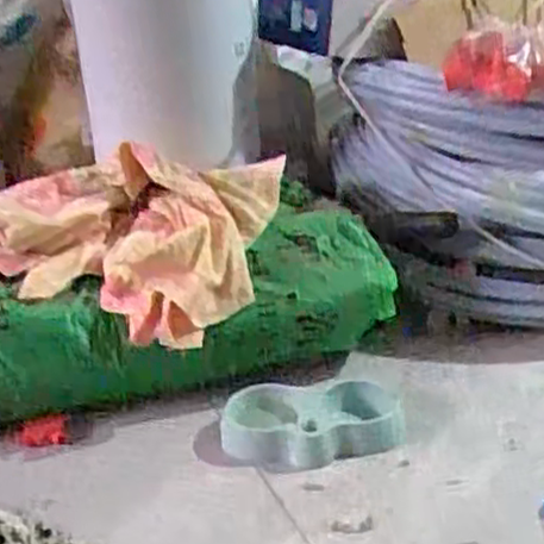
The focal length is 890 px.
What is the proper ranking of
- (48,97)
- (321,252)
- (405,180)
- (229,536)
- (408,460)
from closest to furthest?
1. (229,536)
2. (408,460)
3. (321,252)
4. (405,180)
5. (48,97)

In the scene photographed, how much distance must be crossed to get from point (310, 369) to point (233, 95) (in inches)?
35.86

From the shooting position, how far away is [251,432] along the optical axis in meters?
1.393

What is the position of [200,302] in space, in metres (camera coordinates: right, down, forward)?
(-0.116, 0.051, 1.457)

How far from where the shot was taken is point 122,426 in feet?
4.794

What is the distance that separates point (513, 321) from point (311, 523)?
0.704 metres

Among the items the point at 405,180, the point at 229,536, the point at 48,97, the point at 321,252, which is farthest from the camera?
the point at 48,97

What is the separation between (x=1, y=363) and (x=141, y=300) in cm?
24.4

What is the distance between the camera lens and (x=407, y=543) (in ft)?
4.077

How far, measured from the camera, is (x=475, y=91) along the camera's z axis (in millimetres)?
1689

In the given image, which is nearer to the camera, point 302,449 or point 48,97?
point 302,449

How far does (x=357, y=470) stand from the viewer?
1.369m

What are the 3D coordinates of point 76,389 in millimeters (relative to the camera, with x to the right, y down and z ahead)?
(-317, 192, 1465)

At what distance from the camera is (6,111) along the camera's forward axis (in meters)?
2.119

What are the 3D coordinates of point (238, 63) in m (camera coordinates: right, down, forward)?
(-0.075, -0.472, 2.050)

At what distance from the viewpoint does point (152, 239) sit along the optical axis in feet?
4.863

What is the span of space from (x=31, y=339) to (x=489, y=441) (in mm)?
759

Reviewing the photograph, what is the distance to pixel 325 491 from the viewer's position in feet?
4.363

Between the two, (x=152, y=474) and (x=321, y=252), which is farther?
(x=321, y=252)

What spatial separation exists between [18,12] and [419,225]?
986mm

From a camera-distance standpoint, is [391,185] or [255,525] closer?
[255,525]

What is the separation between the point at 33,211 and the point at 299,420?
0.559 metres

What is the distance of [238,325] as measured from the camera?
1.476 meters
